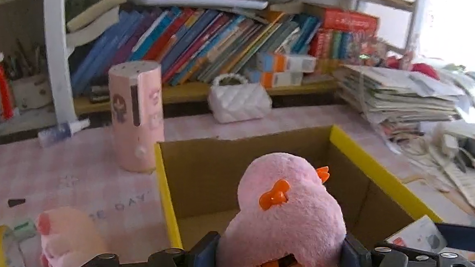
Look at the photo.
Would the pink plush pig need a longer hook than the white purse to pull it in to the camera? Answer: no
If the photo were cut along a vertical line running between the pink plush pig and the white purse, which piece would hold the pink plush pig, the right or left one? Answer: left
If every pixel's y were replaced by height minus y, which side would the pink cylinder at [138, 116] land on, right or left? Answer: left
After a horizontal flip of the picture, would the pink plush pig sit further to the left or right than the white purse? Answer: right
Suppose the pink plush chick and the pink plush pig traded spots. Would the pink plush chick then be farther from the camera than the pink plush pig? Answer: yes
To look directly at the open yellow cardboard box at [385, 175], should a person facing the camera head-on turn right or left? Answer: left
